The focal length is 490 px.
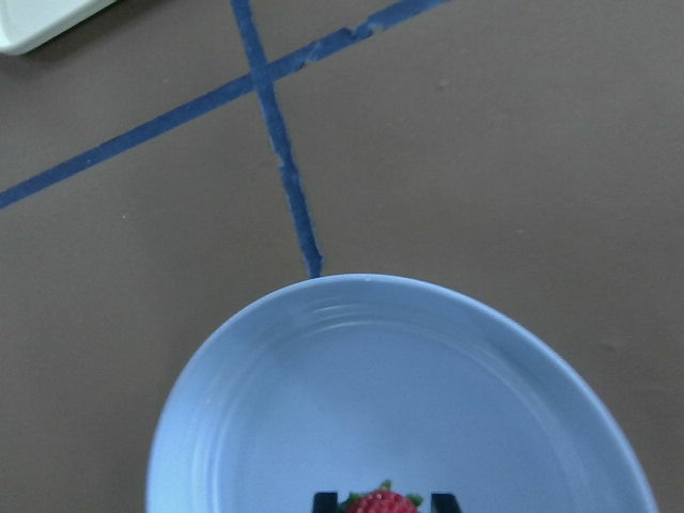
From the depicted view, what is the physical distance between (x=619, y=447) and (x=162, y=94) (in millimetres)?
262

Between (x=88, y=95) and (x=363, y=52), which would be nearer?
(x=363, y=52)

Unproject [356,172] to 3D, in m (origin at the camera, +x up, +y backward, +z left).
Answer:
(0.038, -0.228, -0.006)

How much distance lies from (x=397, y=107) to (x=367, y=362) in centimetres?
11.5

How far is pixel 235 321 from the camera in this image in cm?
21.2

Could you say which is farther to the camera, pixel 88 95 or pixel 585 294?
pixel 88 95

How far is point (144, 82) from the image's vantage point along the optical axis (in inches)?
10.61

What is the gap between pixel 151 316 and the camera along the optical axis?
0.261m

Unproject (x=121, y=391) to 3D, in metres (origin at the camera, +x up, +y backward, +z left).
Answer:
(-0.073, -0.264, 0.119)

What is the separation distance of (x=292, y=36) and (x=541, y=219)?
0.146m

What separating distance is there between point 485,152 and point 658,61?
0.072 meters

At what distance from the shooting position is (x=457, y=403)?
0.204 meters

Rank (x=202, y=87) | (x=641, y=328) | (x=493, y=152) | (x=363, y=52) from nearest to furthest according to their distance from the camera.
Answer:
(x=641, y=328)
(x=493, y=152)
(x=363, y=52)
(x=202, y=87)

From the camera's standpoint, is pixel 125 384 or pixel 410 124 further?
pixel 125 384

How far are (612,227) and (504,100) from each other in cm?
6.8

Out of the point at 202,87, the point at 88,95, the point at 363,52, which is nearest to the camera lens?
the point at 363,52

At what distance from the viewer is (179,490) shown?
0.228 m

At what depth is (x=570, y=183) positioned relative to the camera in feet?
0.652

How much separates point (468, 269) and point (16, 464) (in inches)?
10.95

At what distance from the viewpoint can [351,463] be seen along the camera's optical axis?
217mm

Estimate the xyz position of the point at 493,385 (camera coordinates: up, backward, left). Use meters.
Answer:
(-0.052, -0.199, -0.060)

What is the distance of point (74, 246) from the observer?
0.917ft

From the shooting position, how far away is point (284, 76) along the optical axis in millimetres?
242
